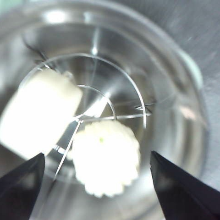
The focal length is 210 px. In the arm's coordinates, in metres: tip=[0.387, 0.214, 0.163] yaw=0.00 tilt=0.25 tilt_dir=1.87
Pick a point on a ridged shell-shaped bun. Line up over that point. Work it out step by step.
Ridged shell-shaped bun: at (106, 157)
Where the gripper would land: (100, 148)
Gap right in the picture ≈ 0.004 m
Gap up in the picture ≈ -0.005 m
Picture right, in the arm's axes = (cos(yaw), sin(yaw)) = (cos(0.00), sin(0.00)) = (1.000, 0.000)
Picture up, in the arm's axes = (-sin(yaw), cos(yaw)) = (0.000, 1.000)
Move = gap right × picture right + gap up × picture up = 0.004 × (1.000, 0.000) + (-0.005) × (0.000, 1.000) = (0.004, -0.005) m
Goal = tip + move = (0.387, 0.214) + (0.004, -0.005) = (0.391, 0.209) m
Length of the move = √(0.004² + (-0.005)²) = 0.006 m
Lined up to begin with (within 0.02 m)? 0.006 < 0.02, so yes
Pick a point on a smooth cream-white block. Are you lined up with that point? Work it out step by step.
Smooth cream-white block: at (38, 112)
Where the gripper would land: (100, 148)
Gap right in the picture ≈ -0.038 m
Gap up in the picture ≈ 0.026 m
Picture right, in the arm's axes = (cos(yaw), sin(yaw)) = (cos(0.00), sin(0.00)) = (1.000, 0.000)
Picture up, in the arm's axes = (-sin(yaw), cos(yaw)) = (0.000, 1.000)
Move = gap right × picture right + gap up × picture up = -0.038 × (1.000, 0.000) + 0.026 × (0.000, 1.000) = (-0.038, 0.026) m
Goal = tip + move = (0.387, 0.214) + (-0.038, 0.026) = (0.349, 0.240) m
Length of the move = √((-0.038)² + 0.026²) = 0.046 m
Lined up (within 0.02 m)? 0.046 ≥ 0.02, so no
